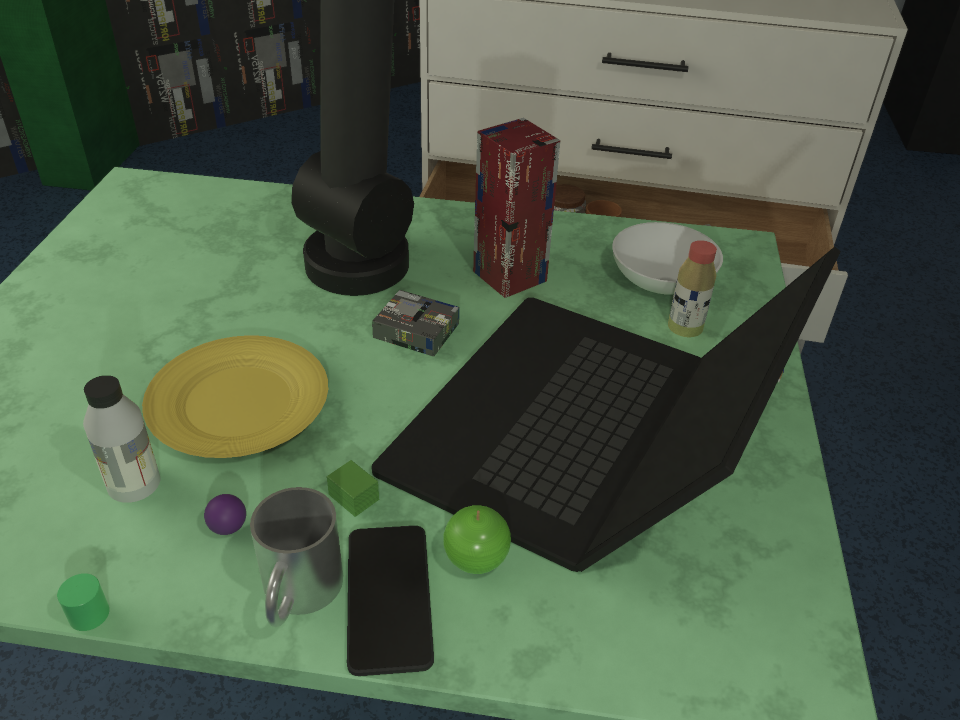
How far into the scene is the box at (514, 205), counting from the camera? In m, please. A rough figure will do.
1.03
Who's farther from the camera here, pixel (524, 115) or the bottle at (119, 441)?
pixel (524, 115)
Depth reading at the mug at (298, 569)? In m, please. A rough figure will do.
0.72
